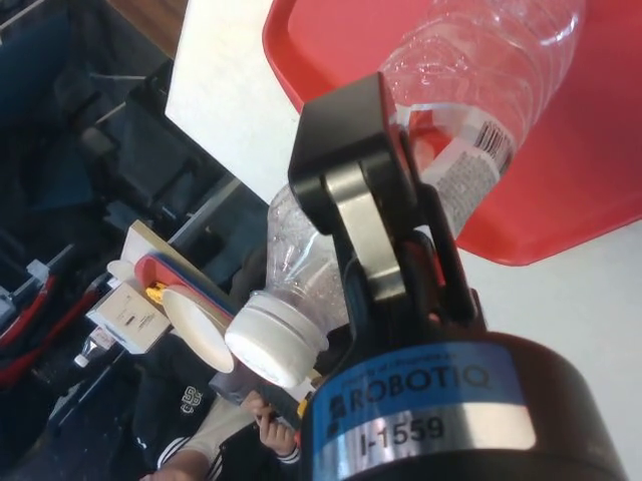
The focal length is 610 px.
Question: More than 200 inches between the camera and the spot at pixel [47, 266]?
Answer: No

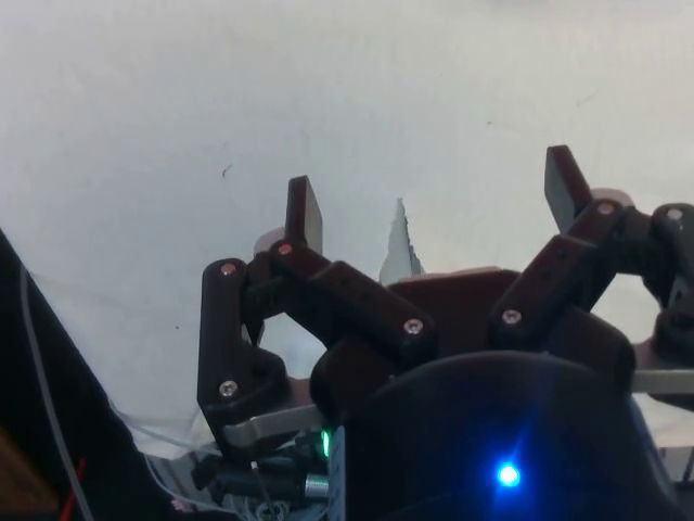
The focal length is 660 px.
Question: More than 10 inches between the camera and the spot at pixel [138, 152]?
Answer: Yes

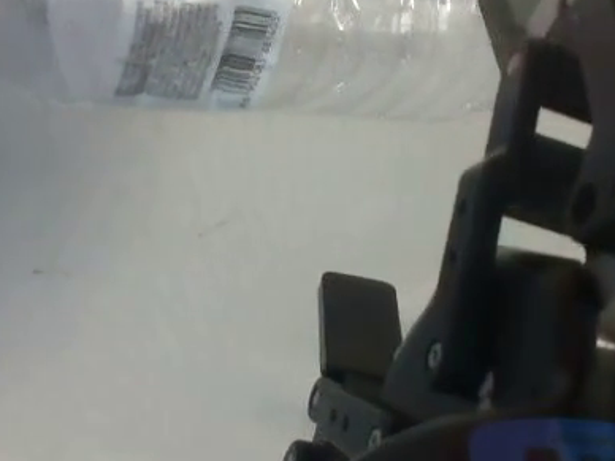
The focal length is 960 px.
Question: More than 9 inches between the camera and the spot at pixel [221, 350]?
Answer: Yes

